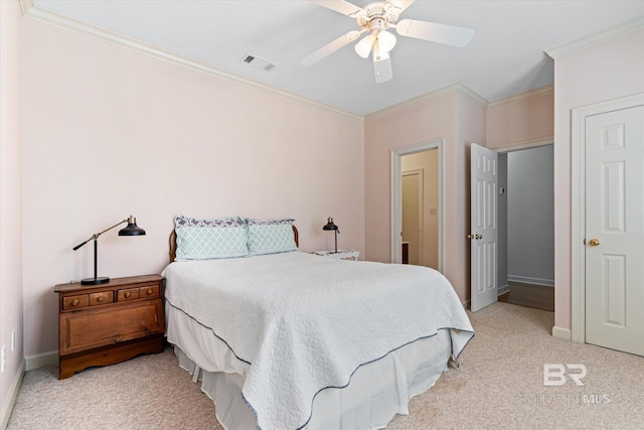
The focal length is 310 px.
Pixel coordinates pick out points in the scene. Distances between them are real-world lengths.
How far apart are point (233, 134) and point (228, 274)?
6.18 feet

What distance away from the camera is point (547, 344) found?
2793mm

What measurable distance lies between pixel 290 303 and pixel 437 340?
4.20ft

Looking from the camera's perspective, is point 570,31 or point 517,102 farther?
point 517,102

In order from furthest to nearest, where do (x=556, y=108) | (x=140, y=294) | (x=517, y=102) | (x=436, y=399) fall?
(x=517, y=102) > (x=556, y=108) > (x=140, y=294) > (x=436, y=399)

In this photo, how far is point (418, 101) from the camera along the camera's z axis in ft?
13.6

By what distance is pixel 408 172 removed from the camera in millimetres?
6109

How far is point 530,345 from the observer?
9.07 ft

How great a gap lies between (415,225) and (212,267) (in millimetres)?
4443

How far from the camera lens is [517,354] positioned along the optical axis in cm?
257

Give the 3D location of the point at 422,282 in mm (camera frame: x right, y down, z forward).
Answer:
(691, 465, 2150)

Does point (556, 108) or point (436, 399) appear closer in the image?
point (436, 399)

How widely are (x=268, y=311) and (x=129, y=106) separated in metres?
2.47

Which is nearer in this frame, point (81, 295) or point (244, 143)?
point (81, 295)

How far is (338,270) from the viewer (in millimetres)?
2383

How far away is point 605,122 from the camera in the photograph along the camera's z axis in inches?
108

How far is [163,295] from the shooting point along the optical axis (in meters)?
2.71

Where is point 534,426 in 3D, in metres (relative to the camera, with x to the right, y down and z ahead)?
(1.15, 1.15, 1.69)

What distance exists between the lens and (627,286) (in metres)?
2.63

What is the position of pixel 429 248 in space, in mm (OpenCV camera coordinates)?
(2009, 622, 5840)

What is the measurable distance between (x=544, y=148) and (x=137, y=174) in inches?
235

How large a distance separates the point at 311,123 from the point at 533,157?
395cm

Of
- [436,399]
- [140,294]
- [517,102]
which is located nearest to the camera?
[436,399]
